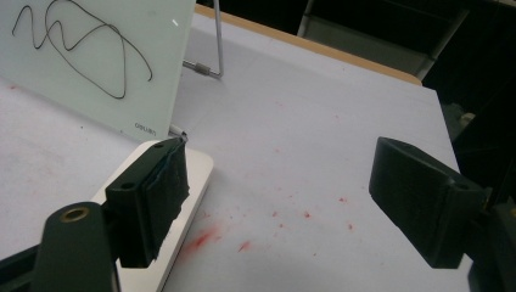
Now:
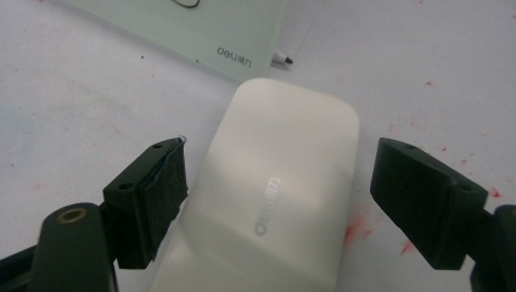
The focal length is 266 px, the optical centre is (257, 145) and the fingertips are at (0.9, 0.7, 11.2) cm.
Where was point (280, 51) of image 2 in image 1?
[179, 128]
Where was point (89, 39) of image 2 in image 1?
[44, 114]
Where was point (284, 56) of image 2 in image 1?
[181, 130]
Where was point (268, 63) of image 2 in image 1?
[166, 133]
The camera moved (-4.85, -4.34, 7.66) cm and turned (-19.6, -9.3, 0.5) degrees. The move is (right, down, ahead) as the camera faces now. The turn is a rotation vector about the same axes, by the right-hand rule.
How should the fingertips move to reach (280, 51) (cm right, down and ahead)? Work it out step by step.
Match in image 1: (179, 128)
Lens distortion: small
Without the rotation = (179, 128) rotated by (19.6, 9.3, -0.5) degrees = (219, 33)
Disparity in x = 219 - 280 = -61 px
Pixels from centre = 219 - 257 = -38 px
Depth = (focal length · move right - pixels from centre · move ahead) / disparity = (266 · (-4.85) - (-38) · 7.66) / (-61) = (-1290.1 - (-291.08)) / (-61) = -999.02 / (-61) = 16.4 cm
Right of the camera = (x - centre x) · depth / focal length = (280 - 257) · 16.4 / 266 = 1.4 cm
Down from the camera = (y - centre y) · depth / focal length = (51 - 145) · 16.4 / 266 = -5.8 cm
From the fingertips = (right, down, depth) - fingertips = (1.4, -5.8, 16.4) - (0.9, 0.7, 11.2) = (0.5, -6.5, 5.2) cm
Between the fingers? no
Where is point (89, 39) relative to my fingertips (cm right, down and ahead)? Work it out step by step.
Match in image 1: (44, 114)
Lens distortion: small
Without the rotation = (44, 114) rotated by (19.6, 9.3, -0.5) degrees = (90, 25)
Disparity in y = 25 - 39 = -14 px
Pixels from centre = 25 - 145 = -120 px
Depth = (focal length · move down - pixels from centre · move ahead) / disparity = (266 · (-4.34) - (-120) · 7.66) / (-14) = (-1154.44 - (-919.2)) / (-14) = -235.24 / (-14) = 16.8 cm
Right of the camera ≈ -10.8 cm
Down from the camera ≈ -6.8 cm
From the fingertips = (right, down, depth) - fingertips = (-10.8, -6.8, 16.8) - (0.9, 0.7, 11.2) = (-11.7, -7.5, 5.6) cm
Between the fingers? no
